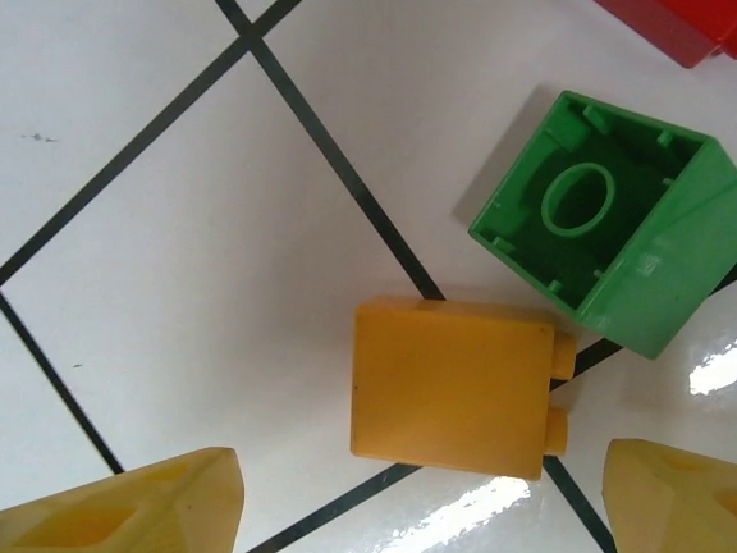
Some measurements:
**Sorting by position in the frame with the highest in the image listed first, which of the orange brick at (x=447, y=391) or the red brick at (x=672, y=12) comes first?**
the red brick

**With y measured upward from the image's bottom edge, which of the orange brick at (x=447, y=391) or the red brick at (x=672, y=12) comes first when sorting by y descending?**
the red brick

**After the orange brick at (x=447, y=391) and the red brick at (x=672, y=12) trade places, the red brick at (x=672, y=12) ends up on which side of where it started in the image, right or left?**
left

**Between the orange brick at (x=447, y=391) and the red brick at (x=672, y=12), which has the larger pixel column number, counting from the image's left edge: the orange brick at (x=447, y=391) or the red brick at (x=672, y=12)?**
the red brick

